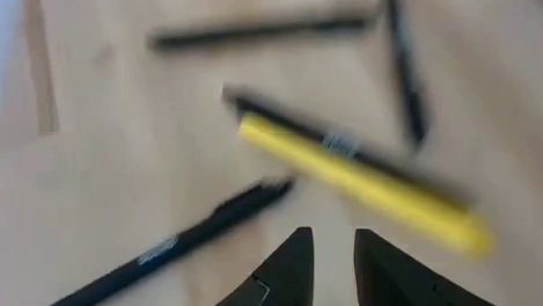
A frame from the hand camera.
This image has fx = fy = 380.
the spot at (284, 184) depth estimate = 19.1 cm
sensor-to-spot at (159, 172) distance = 20.2 cm
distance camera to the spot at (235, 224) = 18.5 cm
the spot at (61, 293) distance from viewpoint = 17.6 cm
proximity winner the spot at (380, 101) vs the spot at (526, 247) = the spot at (526, 247)
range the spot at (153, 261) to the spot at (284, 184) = 7.2 cm
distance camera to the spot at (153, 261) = 17.7 cm
